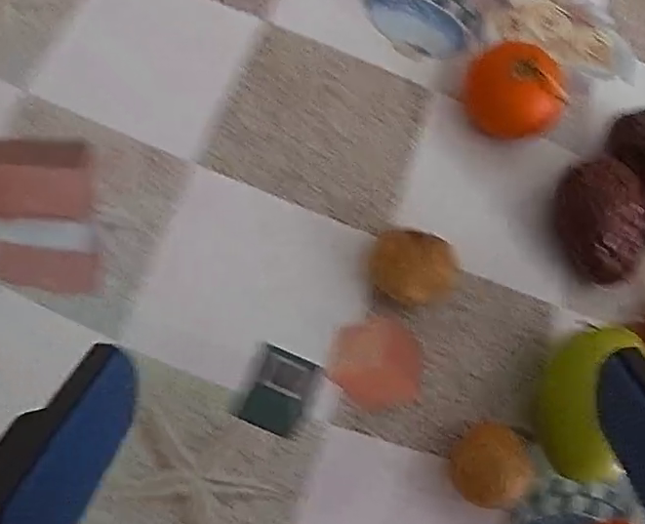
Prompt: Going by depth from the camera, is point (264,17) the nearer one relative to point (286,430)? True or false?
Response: false

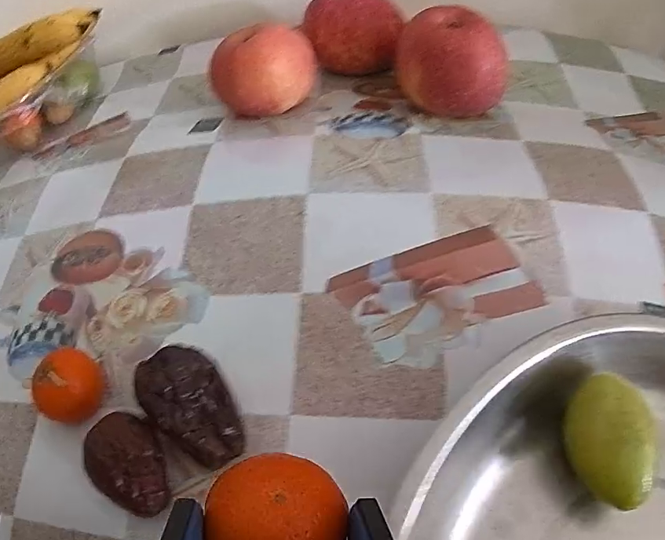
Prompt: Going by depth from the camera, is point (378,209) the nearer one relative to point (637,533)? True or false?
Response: false

